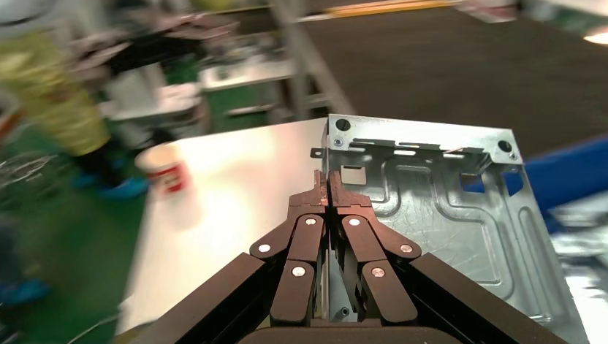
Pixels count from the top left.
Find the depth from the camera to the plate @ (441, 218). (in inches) 6.4
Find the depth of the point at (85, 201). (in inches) 68.5
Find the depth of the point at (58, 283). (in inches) 54.5
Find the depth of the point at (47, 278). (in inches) 55.2
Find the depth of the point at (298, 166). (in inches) 29.7
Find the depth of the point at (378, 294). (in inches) 3.1
